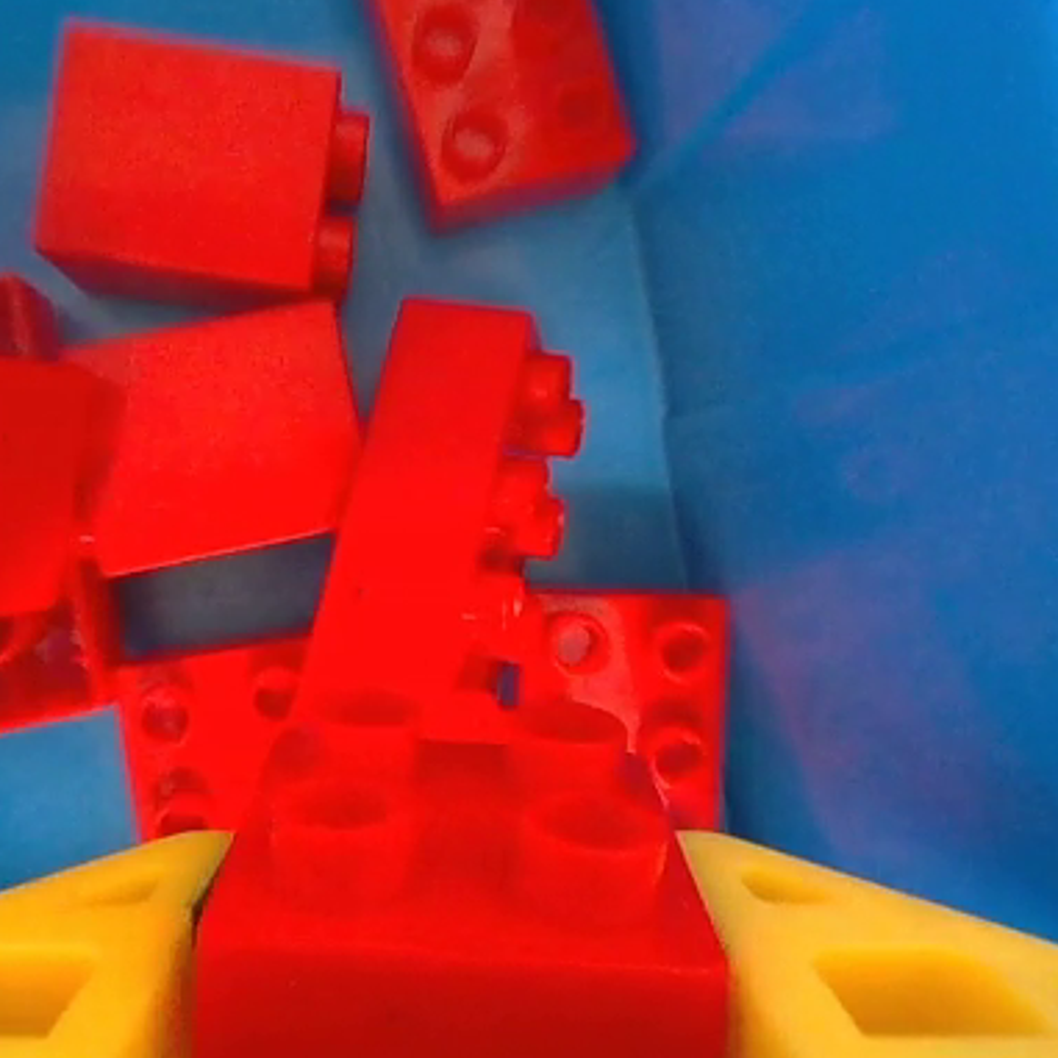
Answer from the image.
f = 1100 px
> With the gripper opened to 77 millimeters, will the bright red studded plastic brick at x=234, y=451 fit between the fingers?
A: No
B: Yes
B: Yes
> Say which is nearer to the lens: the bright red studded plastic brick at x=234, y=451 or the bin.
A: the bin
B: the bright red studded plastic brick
A: the bin
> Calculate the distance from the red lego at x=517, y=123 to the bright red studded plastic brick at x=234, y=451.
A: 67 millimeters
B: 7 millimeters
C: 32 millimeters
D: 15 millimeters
A: 67 millimeters
